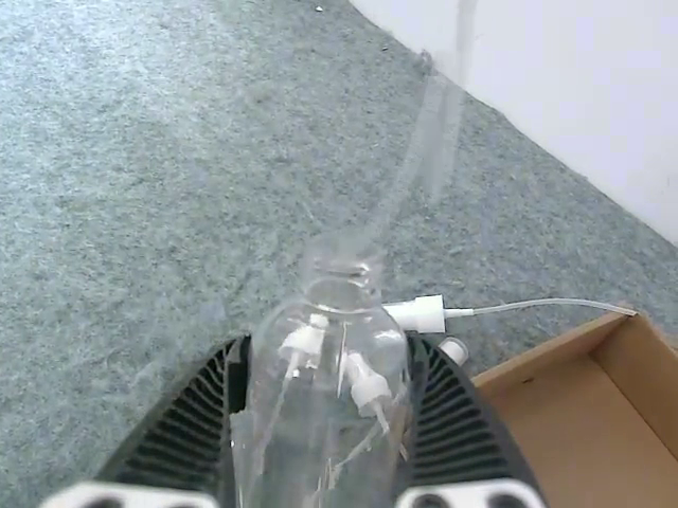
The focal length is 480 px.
depth to the surface at x=305, y=186 = 13.6 inches
depth to the surface at x=563, y=319 = 12.5 inches
depth to the surface at x=658, y=37 = 14.6 inches
depth to the surface at x=210, y=66 = 16.0 inches
depth to the surface at x=102, y=294 = 10.7 inches
depth to the surface at x=575, y=461 = 10.2 inches
